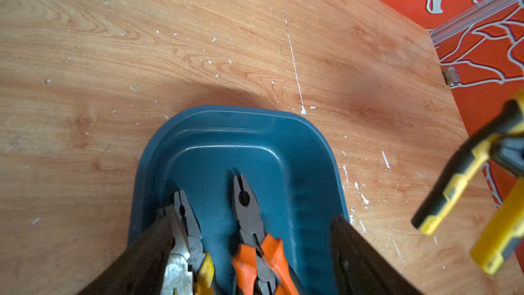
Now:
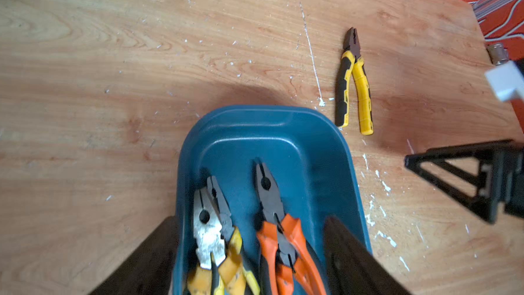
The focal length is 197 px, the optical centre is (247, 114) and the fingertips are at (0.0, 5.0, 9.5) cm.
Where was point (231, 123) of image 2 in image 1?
[206, 128]
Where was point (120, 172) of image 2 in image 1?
[56, 186]
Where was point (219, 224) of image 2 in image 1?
[187, 251]
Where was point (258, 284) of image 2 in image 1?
out of view
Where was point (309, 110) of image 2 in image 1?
[296, 116]
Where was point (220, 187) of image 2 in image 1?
[189, 204]
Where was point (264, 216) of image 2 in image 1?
[242, 238]
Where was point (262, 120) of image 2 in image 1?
[241, 126]
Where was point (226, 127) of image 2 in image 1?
[199, 132]
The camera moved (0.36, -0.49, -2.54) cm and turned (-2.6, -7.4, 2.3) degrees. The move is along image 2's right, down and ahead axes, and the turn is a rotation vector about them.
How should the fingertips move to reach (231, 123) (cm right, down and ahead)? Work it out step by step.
Same point in image 1: (206, 128)
Lens distortion: small
Without the rotation = (206, 128) rotated by (2.6, 7.4, -2.3) degrees = (232, 120)
Parallax in y = 120 - 123 = -3 px, too small to triangulate
Depth ≈ 20.4 cm
Right of the camera = (x - centre x) * depth / focal length = (231 - 247) * 20.4 / 197 = -1.7 cm
Down from the camera = (y - centre y) * depth / focal length = (123 - 114) * 20.4 / 197 = 0.9 cm
From the fingertips = (right, down, depth) - fingertips = (-1.7, 0.9, 20.4) - (0.0, 5.0, 9.5) = (-1.7, -4.1, 10.9) cm
Between the fingers? no
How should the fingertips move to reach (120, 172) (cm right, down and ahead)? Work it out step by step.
Same point in image 1: (56, 186)
Lens distortion: small
Without the rotation = (56, 186) rotated by (2.6, 7.4, -2.3) degrees = (105, 175)
Parallax in x = 105 - 120 = -15 px
Pixels from centre = 105 - 247 = -142 px
Depth = (focal length * move right - pixels from centre * move ahead) / parallax = (197 * 0.36 - (-142) * (-2.54)) / (-15) = (70.92 - 360.68) / (-15) = -289.76 / (-15) = 19.3 cm
Right of the camera ≈ -12.5 cm
Down from the camera ≈ 5.4 cm
From the fingertips = (right, down, depth) - fingertips = (-12.5, 5.4, 19.3) - (0.0, 5.0, 9.5) = (-12.5, 0.4, 9.8) cm
Between the fingers? no
